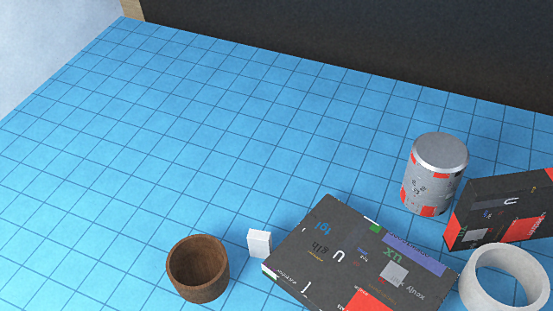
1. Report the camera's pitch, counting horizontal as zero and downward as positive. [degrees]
49°.
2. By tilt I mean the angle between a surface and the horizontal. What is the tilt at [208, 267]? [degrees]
0°.
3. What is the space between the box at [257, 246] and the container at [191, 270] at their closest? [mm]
31 mm.
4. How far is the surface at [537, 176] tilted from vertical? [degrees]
90°.
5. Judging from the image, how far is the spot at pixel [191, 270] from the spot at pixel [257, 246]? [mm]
100 mm.
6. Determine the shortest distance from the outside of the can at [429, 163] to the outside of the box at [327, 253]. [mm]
62 mm.
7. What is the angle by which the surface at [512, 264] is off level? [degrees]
90°.
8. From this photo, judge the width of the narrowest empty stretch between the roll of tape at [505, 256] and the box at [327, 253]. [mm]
5 mm.
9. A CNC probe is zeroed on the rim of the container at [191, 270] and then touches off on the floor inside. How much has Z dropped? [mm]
47 mm.
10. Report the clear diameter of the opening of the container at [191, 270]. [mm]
69 mm.
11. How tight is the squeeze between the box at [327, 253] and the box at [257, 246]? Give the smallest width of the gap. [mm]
4 mm.
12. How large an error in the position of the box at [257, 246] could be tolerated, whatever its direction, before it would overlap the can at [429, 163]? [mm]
206 mm.
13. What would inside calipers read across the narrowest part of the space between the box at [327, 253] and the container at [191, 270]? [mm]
42 mm.
